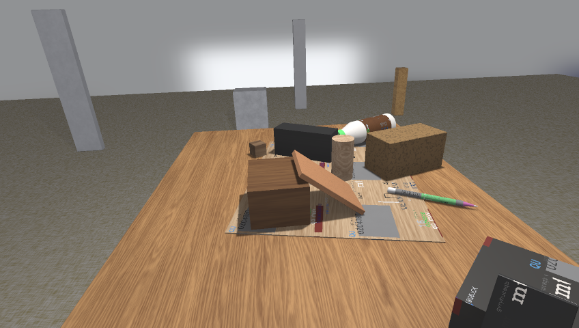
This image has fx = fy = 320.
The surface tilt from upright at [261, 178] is 90°.
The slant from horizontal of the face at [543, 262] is 0°.
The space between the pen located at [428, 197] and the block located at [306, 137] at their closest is 140 millimetres.
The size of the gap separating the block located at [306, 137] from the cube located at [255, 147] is 17 millimetres.
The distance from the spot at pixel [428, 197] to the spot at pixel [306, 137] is 246 millimetres.
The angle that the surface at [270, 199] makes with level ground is 90°.
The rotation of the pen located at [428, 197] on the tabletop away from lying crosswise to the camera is 27°.
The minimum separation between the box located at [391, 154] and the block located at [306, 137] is 65 millimetres.
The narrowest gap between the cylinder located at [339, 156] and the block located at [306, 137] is 43 millimetres.
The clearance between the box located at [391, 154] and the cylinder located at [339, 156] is 38 millimetres.
